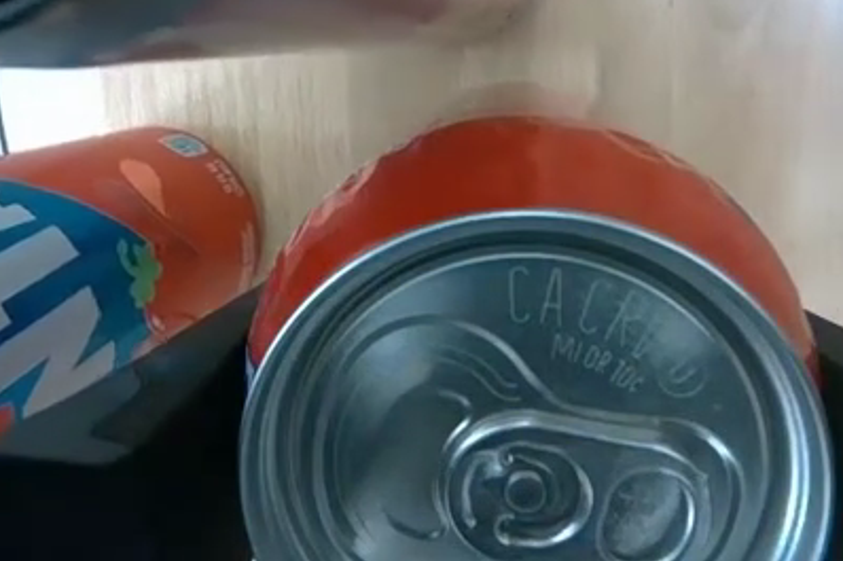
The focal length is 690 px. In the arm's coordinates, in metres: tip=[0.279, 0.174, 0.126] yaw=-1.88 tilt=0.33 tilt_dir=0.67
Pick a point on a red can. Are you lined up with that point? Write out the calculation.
Red can: pixel (534, 356)
Where the gripper would land: (508, 307)
Offset right in the picture ~ 0.010 m
Offset up in the picture ~ 0.008 m (measured in the arm's xy plane; from this camera angle, the point appears below the landing spot)
Picture right, in the arm's axes = (cos(yaw), sin(yaw)) = (cos(-1.88), sin(-1.88)) = (-0.304, -0.953)
Picture up, in the arm's axes = (-sin(yaw), cos(yaw)) = (0.953, -0.304)
Move = offset right * picture right + offset up * picture up = 0.010 * (-0.304, -0.953) + 0.008 * (0.953, -0.304) = (0.005, -0.012) m
New position = tip + move = (0.279, 0.174) + (0.005, -0.012) = (0.284, 0.162) m
Length of the move = sqrt(0.005**2 + (-0.012)**2) = 0.013 m
Lined up (within 0.02 m)? 0.013 < 0.02, so yes
